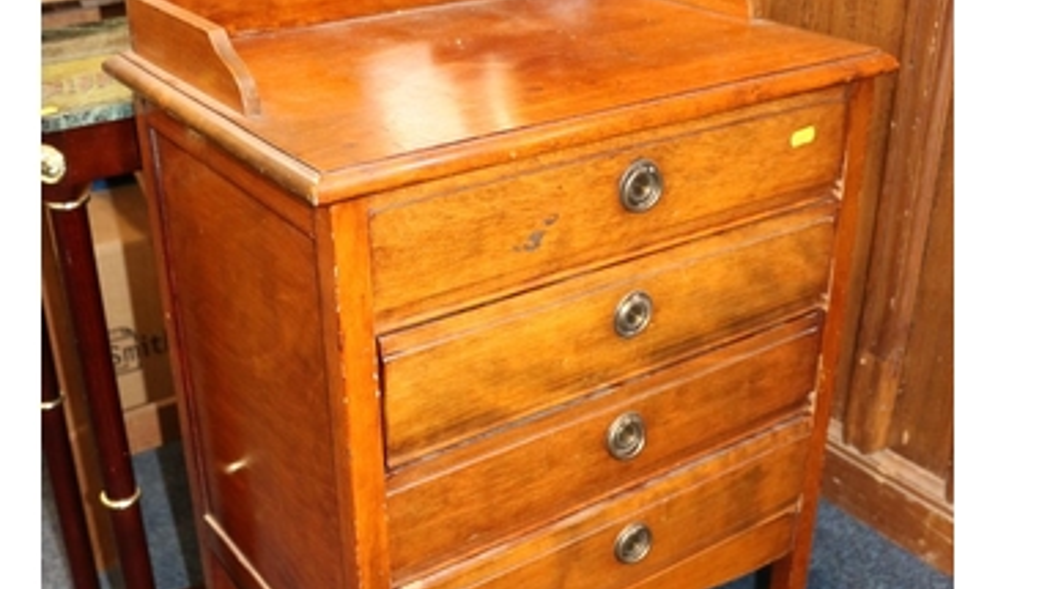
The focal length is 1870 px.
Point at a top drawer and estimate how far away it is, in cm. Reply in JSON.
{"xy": [596, 206], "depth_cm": 153.6}
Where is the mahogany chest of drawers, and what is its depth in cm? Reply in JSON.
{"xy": [489, 308], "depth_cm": 151.8}
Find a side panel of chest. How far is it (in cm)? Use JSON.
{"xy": [256, 387], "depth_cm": 163.9}
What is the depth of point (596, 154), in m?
1.515
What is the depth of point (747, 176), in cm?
161.7
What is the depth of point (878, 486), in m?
2.095
